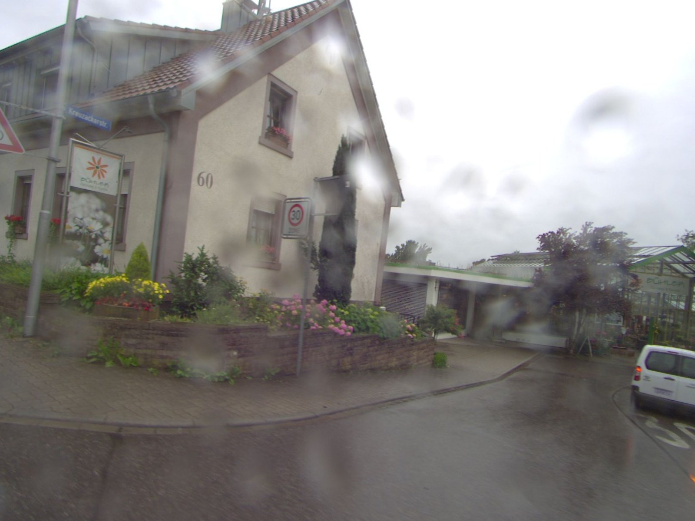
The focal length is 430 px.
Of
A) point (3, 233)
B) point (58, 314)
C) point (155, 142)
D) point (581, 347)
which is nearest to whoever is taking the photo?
point (58, 314)

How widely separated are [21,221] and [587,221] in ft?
80.5

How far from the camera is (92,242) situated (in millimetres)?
7911

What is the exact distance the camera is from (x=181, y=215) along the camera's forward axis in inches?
330

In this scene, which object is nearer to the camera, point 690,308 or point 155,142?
point 155,142

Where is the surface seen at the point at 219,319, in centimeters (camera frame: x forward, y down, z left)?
(659, 88, 199)

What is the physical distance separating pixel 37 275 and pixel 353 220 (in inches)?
289

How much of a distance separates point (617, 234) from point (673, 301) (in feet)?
35.7

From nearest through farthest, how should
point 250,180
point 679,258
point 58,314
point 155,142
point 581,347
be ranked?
point 58,314, point 155,142, point 250,180, point 581,347, point 679,258

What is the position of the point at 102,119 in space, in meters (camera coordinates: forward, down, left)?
(6.31, -2.00, 3.63)

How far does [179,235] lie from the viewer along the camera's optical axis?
27.4 ft

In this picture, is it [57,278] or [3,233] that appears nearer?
[57,278]

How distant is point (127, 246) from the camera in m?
8.87

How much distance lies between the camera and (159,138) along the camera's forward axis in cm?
859

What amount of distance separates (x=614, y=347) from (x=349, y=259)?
2219 centimetres

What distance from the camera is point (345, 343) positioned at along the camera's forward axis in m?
8.66

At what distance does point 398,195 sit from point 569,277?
439 inches

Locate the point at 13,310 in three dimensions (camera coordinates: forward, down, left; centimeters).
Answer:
(620, 71, 492)

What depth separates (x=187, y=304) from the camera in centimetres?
757

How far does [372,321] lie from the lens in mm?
10599

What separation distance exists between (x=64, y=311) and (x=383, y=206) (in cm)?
1091

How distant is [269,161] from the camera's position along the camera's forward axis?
1043cm

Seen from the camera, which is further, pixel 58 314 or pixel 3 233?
pixel 3 233
